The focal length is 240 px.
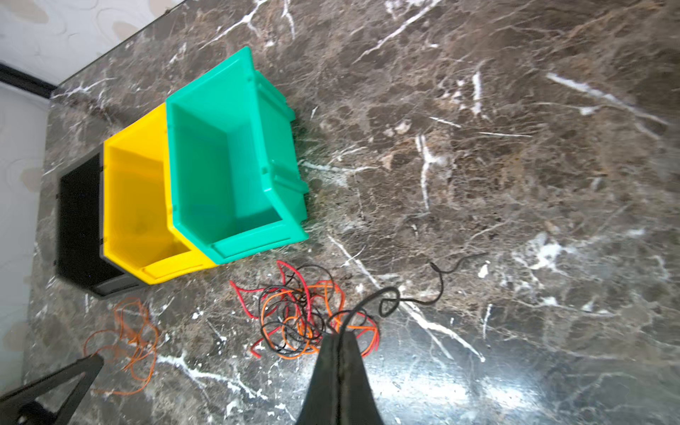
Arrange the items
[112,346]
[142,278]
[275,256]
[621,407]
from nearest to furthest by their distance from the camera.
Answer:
1. [621,407]
2. [275,256]
3. [142,278]
4. [112,346]

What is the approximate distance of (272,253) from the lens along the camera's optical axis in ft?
0.941

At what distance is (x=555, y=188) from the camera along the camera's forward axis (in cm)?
19.3

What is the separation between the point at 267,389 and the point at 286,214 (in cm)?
19.7

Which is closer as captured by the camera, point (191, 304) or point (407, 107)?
point (407, 107)

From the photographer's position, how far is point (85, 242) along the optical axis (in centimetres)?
34.8

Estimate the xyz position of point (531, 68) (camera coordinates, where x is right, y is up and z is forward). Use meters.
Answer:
(0.168, 0.117, 0.209)

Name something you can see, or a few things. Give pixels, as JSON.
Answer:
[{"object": "thin black cable", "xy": [367, 299]}]

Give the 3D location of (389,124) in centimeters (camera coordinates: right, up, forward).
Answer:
(5.2, 8.5, 25.1)

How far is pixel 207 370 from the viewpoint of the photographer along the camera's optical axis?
0.305m

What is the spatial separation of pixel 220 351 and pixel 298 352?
115mm

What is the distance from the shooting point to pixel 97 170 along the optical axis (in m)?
0.347

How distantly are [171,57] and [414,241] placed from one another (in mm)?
487

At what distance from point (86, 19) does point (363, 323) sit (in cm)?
73.4

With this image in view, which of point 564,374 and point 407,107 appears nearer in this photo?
point 564,374

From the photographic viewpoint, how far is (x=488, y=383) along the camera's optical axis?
19.5 centimetres

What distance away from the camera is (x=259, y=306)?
0.935ft

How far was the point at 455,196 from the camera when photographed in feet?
0.722
